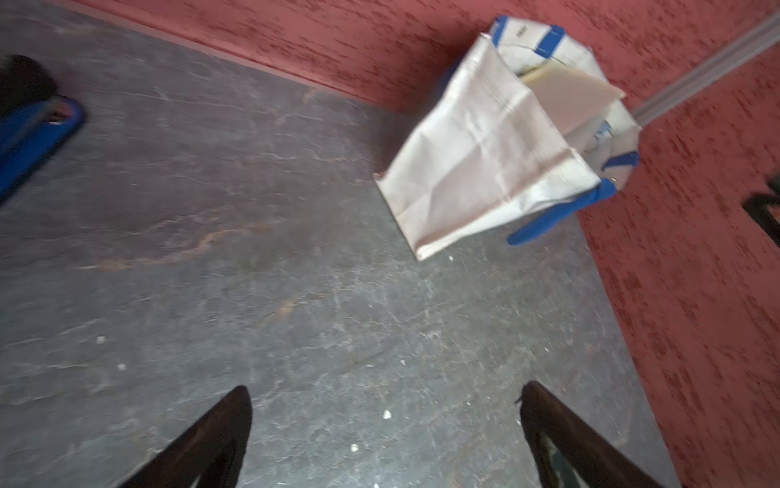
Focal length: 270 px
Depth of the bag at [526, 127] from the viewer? 271 millimeters
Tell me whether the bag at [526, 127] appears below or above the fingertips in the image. above
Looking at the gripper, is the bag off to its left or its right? right
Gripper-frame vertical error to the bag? up: 60 millimeters
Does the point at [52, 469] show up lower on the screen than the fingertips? yes
